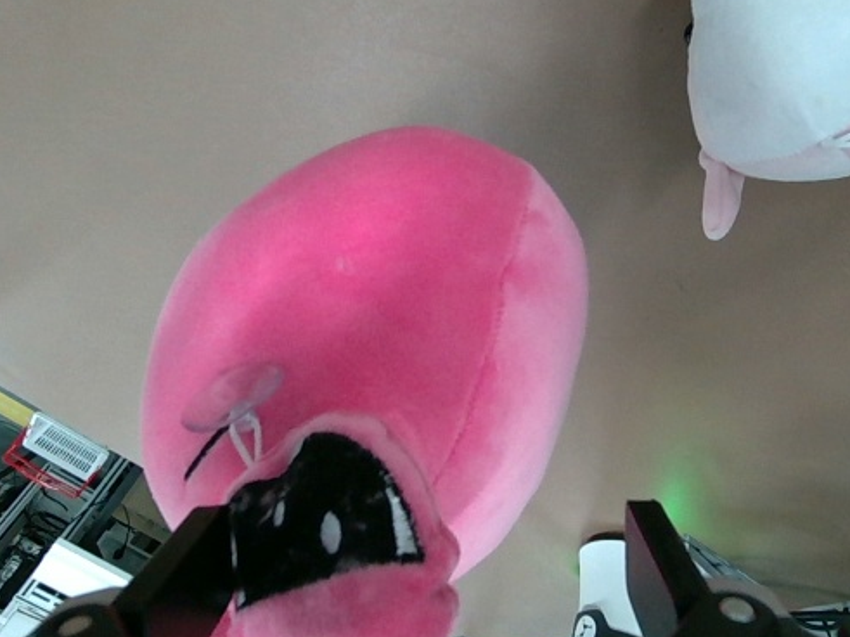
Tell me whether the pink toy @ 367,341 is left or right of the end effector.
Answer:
Left.
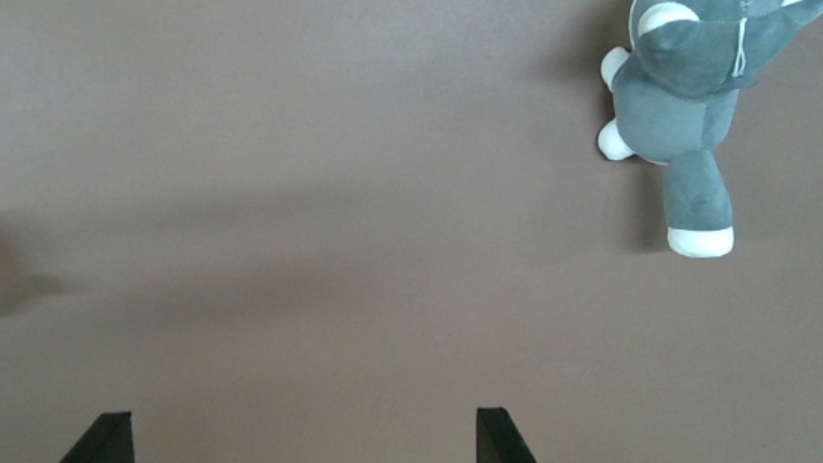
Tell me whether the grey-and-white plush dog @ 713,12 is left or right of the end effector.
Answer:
Right.
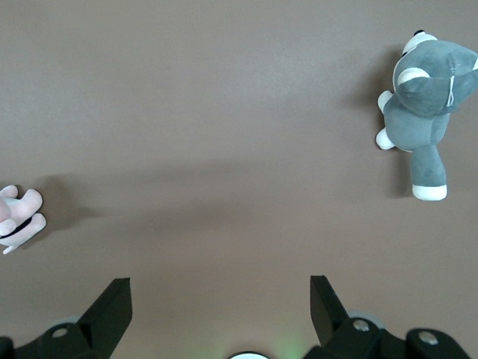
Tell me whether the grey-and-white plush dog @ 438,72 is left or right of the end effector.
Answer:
Right.
